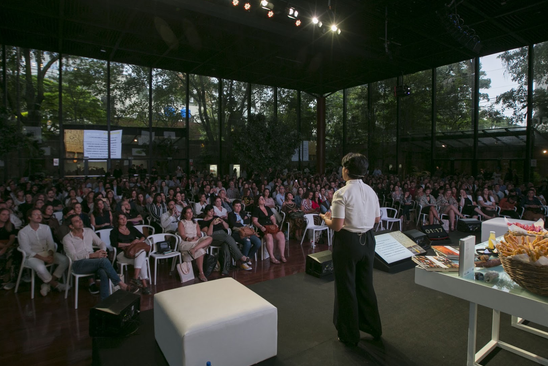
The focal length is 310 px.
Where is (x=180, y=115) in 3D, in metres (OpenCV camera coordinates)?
(-3.78, -2.72, 12.19)

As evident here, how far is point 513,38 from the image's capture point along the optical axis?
31.6 feet

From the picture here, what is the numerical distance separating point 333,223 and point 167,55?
10001 millimetres

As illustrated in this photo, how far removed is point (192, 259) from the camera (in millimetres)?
4418

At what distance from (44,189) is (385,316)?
8256 mm

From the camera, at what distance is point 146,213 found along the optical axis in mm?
6430

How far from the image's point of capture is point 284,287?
3.65 m

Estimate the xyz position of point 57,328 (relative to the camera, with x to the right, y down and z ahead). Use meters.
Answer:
(-2.19, 1.46, 3.11)

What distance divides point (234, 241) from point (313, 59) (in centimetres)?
817

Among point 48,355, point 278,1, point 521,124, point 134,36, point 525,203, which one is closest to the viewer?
point 48,355

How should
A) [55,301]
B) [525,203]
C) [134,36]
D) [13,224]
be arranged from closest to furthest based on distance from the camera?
[55,301] → [13,224] → [525,203] → [134,36]

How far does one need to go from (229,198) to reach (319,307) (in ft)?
19.6

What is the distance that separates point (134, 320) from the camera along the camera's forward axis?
2.55 meters

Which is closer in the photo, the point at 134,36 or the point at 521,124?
the point at 134,36

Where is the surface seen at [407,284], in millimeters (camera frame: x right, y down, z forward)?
(1555, 1185, 3715)

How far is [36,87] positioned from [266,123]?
7.57 m

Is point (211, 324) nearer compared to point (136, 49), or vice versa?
point (211, 324)

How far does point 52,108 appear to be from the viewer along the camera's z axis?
983cm

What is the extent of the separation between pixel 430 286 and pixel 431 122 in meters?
12.2

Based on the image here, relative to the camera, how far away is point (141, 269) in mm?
4085

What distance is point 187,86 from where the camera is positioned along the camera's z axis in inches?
485

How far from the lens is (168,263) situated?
17.1 ft

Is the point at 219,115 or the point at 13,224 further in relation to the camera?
the point at 219,115
